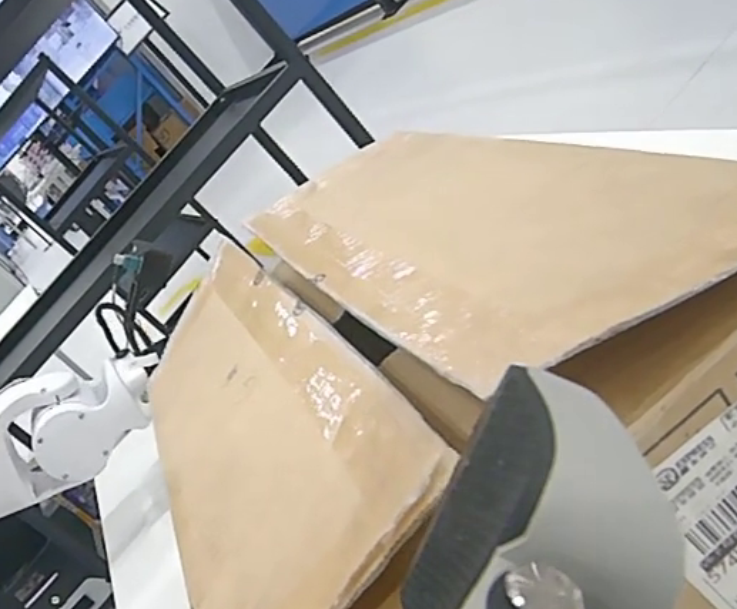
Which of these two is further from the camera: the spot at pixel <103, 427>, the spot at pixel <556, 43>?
My answer is the spot at pixel <556, 43>.

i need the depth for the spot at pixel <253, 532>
25.6 centimetres from the camera.

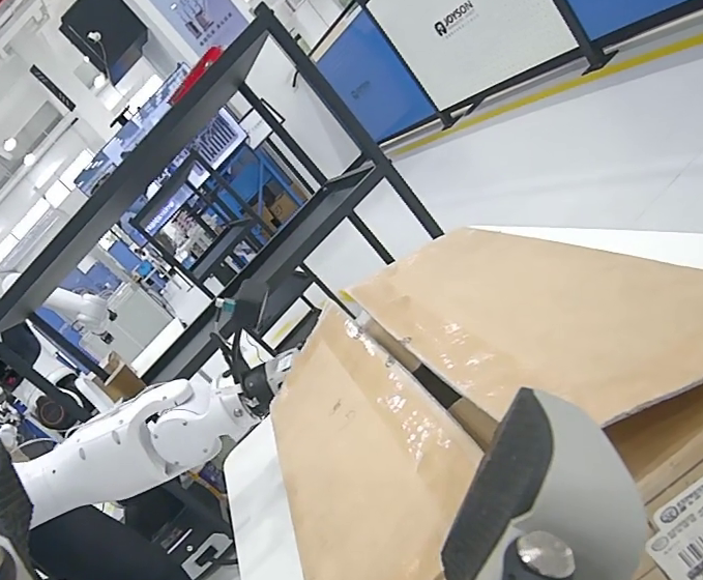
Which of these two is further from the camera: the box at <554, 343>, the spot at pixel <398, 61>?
My answer is the spot at pixel <398, 61>.

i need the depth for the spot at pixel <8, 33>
467.3 centimetres from the camera.

